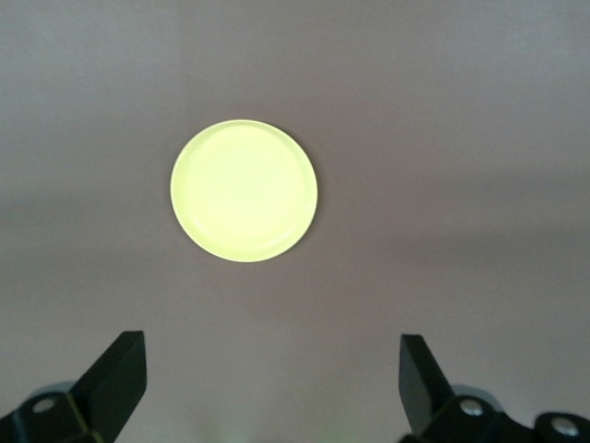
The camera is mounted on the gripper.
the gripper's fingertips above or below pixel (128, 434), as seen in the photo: above
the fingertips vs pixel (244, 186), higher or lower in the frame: lower
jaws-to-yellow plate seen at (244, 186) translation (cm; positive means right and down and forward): (-6.5, -1.5, 40.2)
